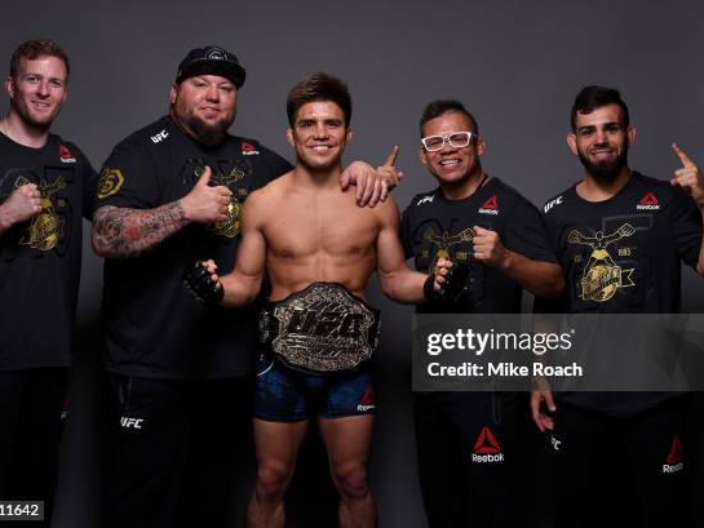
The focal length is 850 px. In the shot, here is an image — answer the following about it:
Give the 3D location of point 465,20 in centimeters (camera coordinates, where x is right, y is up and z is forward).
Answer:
(55, 118, 413)

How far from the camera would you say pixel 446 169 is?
128 inches

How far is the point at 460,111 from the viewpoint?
10.8 feet

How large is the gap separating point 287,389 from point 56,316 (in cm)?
92

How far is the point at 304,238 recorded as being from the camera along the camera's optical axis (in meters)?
3.09

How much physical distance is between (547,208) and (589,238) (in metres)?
0.24

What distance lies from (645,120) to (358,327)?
6.24 ft

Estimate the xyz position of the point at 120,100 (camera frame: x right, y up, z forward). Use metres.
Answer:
(-1.10, 0.78, 4.06)

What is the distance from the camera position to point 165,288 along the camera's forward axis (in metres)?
3.18

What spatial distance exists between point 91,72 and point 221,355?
1.67 m

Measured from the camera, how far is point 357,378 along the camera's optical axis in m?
3.11

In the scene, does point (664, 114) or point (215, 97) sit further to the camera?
point (664, 114)

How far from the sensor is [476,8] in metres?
4.13

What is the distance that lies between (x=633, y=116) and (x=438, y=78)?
0.94 m

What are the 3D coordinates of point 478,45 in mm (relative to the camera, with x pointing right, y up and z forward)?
(609, 1051, 4114)

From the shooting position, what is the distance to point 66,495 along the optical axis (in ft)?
13.2

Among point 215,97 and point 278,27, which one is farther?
point 278,27

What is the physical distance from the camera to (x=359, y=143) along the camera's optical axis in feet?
13.4

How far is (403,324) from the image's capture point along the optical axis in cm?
410

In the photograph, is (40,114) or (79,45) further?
(79,45)

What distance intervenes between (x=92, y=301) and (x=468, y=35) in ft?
7.24
